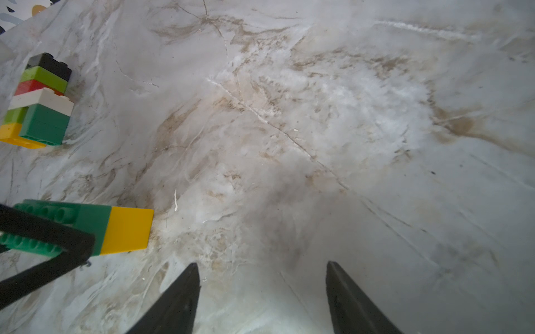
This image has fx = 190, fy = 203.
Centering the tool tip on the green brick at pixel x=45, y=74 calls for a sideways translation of thirty centimetres to the left.
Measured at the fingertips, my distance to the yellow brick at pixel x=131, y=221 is twelve centimetres.
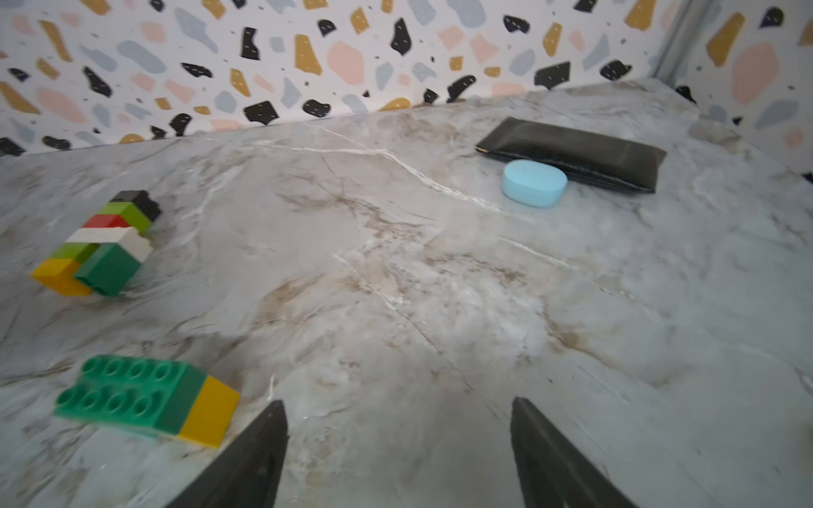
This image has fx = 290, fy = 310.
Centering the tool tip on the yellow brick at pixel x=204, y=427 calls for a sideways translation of twelve centimetres to the left.
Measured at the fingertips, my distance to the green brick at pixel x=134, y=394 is sixteen centimetres.
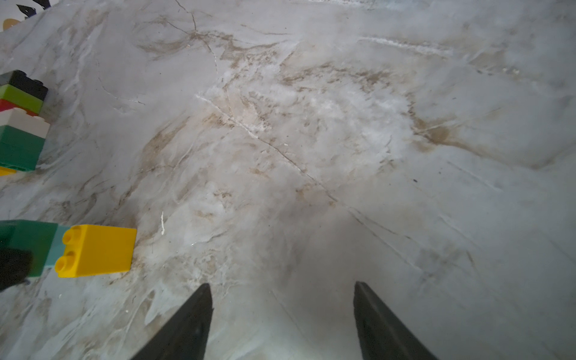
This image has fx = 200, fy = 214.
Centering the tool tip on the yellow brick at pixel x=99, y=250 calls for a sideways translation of thirteen centimetres to the left.
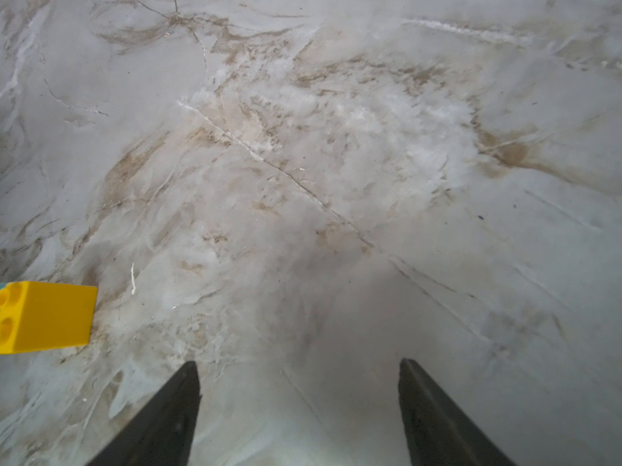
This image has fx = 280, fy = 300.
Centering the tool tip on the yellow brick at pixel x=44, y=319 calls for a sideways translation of thirteen centimetres to the left.
